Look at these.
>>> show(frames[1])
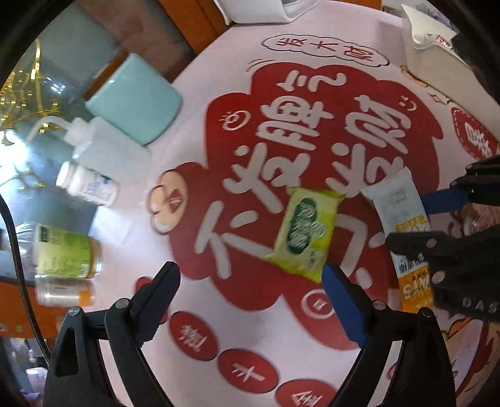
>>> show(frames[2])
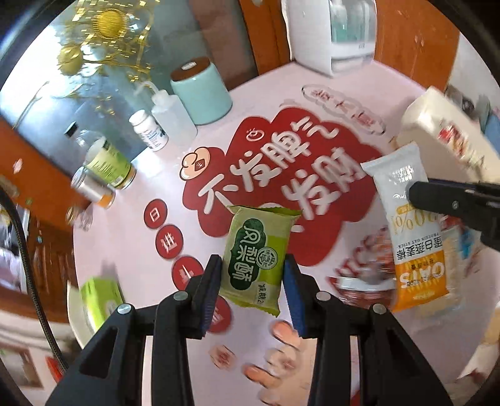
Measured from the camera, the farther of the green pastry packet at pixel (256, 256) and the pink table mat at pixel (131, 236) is the pink table mat.
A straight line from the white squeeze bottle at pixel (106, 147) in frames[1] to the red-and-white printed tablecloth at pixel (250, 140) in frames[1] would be 17.1 cm long.
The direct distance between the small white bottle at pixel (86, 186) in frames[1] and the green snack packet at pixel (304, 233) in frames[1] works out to 26.4 cm.
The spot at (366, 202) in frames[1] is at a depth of 14.1 cm.
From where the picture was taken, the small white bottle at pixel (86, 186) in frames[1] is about 18.7 cm away.
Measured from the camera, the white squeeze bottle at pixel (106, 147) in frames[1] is 17.2 cm away.
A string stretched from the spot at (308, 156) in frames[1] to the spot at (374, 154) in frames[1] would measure 6.5 cm.
